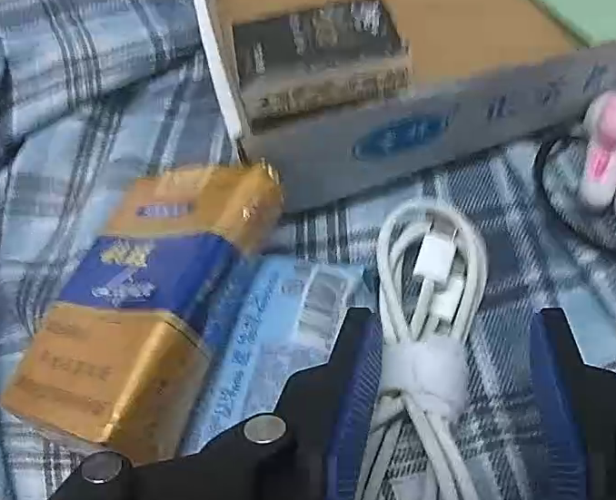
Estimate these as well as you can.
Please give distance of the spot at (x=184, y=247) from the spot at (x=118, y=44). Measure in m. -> Roughly 0.147 m in a straight line.
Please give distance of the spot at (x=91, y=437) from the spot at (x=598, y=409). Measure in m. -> Roughly 0.097 m in a straight line.
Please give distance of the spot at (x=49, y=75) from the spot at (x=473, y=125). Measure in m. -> Roughly 0.182 m in a straight line.
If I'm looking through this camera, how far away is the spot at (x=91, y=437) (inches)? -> Looks like 4.2 in.
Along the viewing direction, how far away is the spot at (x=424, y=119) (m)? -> Roughly 0.162 m from the viewpoint.
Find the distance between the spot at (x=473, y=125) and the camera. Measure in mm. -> The depth is 171 mm.
